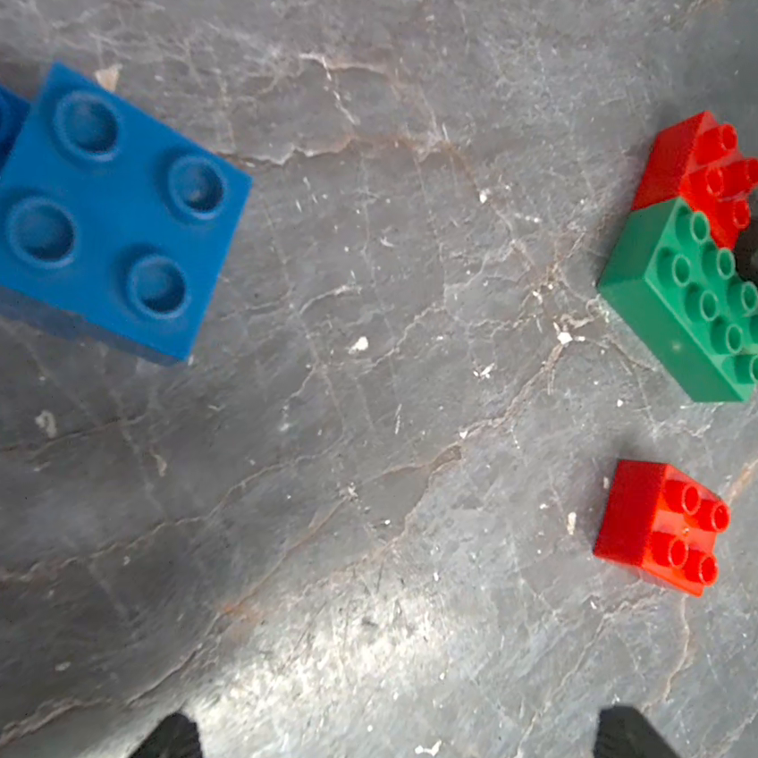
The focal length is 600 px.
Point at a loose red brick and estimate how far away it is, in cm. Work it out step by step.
Location: (658, 525)
Edges: (605, 508), (716, 540)
Size in the image = sqrt((716 - 605)**2 + (540 - 508)**2) = 116 px
Real size ~ 3.7 cm
Depth = focal length * real size / size in the image = 600 * 3.7 / 116 = 19.1 cm
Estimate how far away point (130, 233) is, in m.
0.091
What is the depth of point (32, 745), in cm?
11.7
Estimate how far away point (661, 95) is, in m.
0.213
